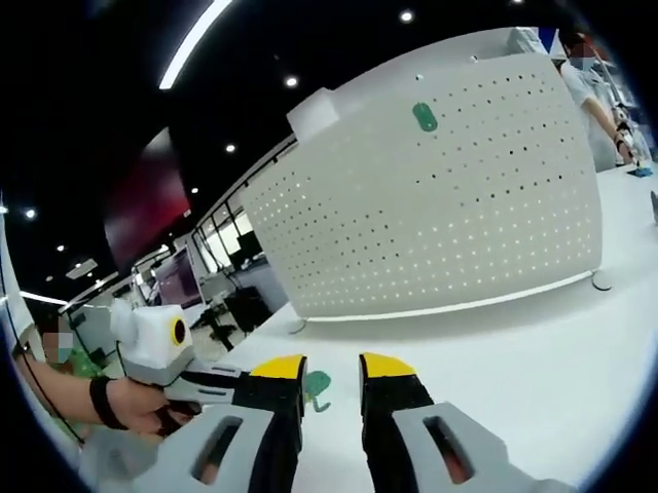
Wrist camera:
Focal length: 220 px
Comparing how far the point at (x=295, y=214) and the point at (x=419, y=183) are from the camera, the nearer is the point at (x=419, y=183).
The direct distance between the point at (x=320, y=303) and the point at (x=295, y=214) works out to 8.5 inches.
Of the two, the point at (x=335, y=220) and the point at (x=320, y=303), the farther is the point at (x=320, y=303).
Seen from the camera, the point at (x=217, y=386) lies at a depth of 6.2 inches.
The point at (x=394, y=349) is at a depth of 12.7 inches.
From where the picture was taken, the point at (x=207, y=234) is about 229.3 inches away.
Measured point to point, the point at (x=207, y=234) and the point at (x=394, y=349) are 266.9 inches apart.
